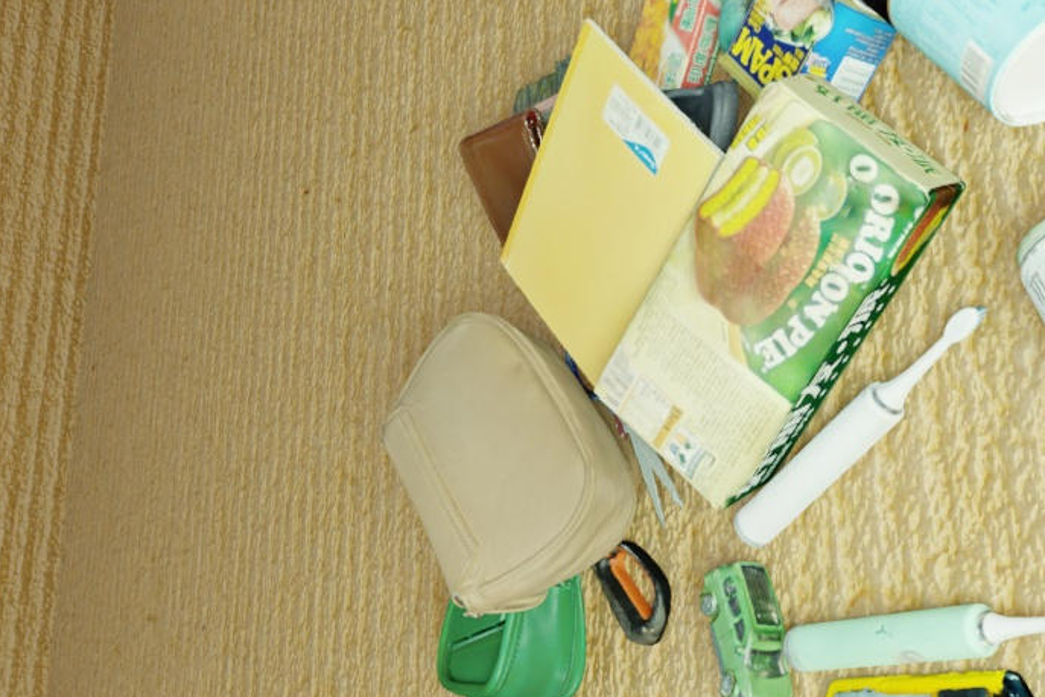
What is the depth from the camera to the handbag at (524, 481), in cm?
96.8
